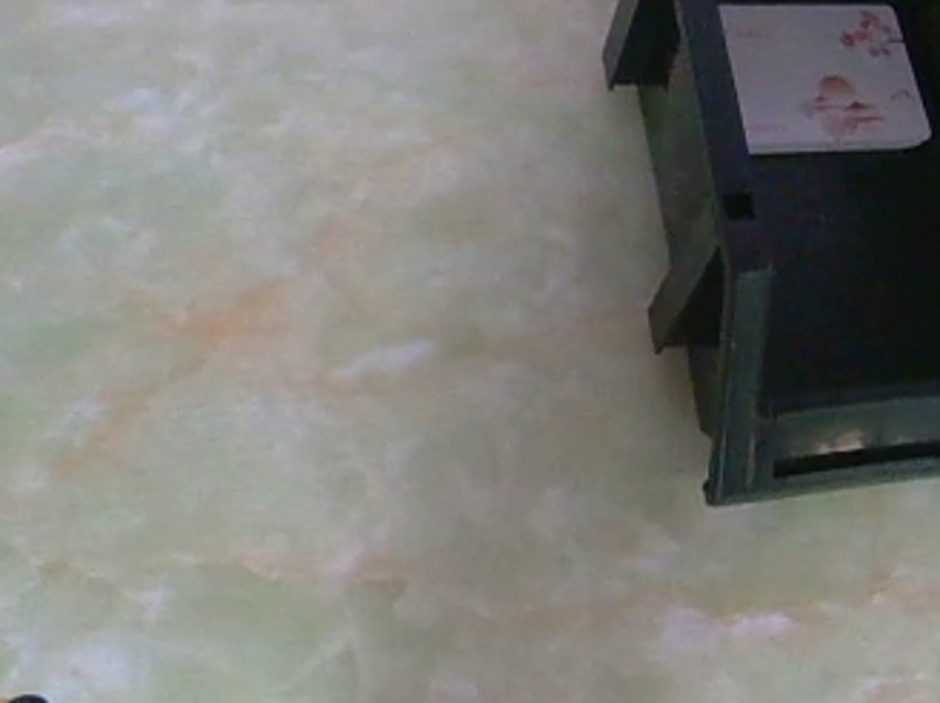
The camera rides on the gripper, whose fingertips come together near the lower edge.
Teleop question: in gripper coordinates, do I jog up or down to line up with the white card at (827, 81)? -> Down.
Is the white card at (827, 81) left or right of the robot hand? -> Right.
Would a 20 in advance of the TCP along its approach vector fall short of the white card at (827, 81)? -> No.
